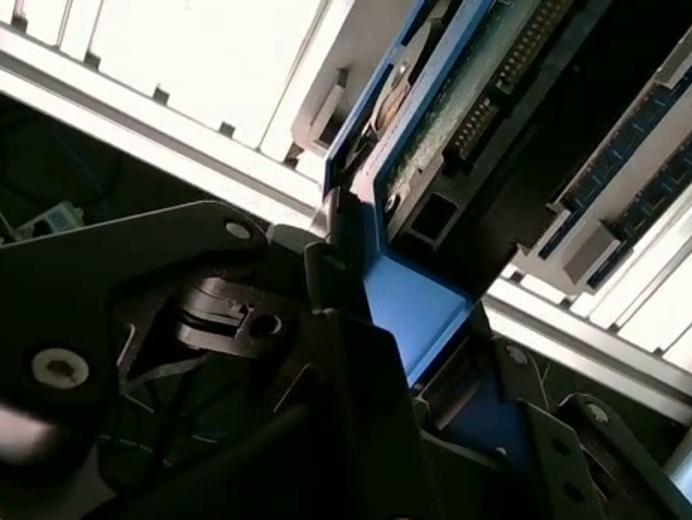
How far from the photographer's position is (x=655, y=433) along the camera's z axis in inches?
17.23

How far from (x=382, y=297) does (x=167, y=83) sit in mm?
255

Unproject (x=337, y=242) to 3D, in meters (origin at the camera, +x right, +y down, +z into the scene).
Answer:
(-0.002, -0.004, 0.132)

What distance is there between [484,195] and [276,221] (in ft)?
0.848

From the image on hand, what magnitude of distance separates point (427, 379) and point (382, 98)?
0.109 meters

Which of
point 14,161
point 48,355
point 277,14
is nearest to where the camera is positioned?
point 48,355

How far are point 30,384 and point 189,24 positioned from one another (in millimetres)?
291

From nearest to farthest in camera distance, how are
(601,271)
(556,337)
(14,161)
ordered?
(601,271) → (556,337) → (14,161)

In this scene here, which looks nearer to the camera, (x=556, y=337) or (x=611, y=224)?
(x=611, y=224)

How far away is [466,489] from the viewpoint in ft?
0.278

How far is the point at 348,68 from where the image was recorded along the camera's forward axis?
0.320 m

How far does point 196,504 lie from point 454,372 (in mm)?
77

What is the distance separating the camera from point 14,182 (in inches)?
48.42

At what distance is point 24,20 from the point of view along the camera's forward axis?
0.318 metres

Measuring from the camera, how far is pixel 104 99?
33.5 cm

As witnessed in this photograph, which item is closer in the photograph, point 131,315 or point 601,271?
point 131,315

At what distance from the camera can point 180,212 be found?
10.7 centimetres

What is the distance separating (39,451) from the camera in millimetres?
63

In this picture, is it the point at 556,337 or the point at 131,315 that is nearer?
the point at 131,315

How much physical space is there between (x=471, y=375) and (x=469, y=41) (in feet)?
0.255

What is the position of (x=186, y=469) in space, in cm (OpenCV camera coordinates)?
(-1.9, 2.5, 6.8)

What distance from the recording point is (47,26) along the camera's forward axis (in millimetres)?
318

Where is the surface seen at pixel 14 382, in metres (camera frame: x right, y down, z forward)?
(-0.036, 0.013, 0.063)
